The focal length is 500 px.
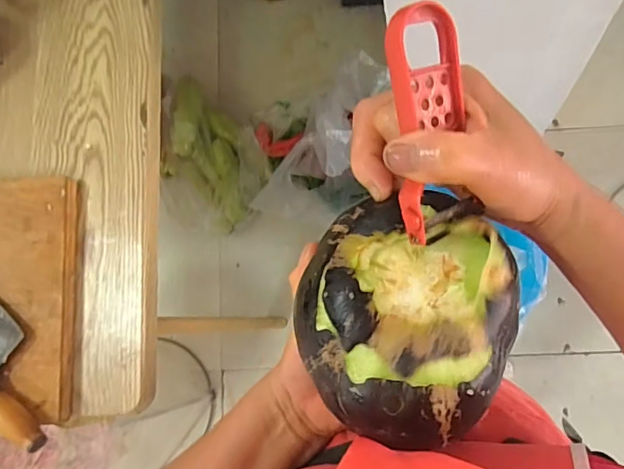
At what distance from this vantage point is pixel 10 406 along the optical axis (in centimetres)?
65.7

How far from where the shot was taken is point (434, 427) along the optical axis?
21.5cm

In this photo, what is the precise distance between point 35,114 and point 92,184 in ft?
0.44

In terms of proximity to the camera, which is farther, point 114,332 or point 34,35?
point 34,35

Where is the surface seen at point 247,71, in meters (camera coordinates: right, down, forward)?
(-0.165, -0.461, 1.552)

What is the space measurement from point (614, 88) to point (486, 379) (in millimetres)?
1397

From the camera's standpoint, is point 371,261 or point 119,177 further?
point 119,177

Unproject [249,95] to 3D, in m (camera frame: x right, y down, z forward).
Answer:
(-0.159, -0.389, 1.537)

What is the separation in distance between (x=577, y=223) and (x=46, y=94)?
0.76m

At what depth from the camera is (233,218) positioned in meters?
1.33

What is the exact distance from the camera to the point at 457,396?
213 mm

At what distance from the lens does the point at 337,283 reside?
0.24 meters

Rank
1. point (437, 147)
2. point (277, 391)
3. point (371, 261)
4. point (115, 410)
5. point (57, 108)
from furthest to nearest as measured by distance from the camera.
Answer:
point (57, 108)
point (115, 410)
point (277, 391)
point (371, 261)
point (437, 147)

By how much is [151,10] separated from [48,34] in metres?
0.15

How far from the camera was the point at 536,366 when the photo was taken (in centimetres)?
119.1

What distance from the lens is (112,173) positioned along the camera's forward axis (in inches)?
29.36

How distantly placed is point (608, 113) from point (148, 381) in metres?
1.31

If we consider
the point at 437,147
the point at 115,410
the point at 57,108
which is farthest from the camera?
the point at 57,108

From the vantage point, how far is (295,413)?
329mm

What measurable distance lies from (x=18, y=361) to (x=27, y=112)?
344 millimetres

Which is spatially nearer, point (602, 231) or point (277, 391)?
point (602, 231)

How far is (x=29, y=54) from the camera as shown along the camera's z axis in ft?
2.66

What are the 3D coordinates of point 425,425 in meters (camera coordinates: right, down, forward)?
(0.053, 0.087, 0.215)
